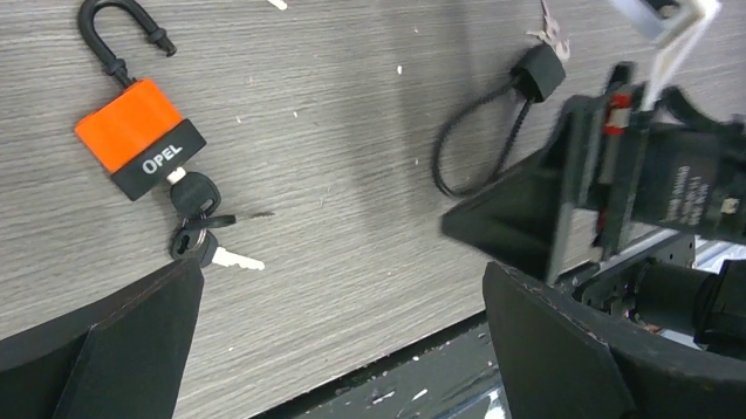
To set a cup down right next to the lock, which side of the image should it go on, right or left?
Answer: Left
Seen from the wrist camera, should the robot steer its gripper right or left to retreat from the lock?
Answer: Right
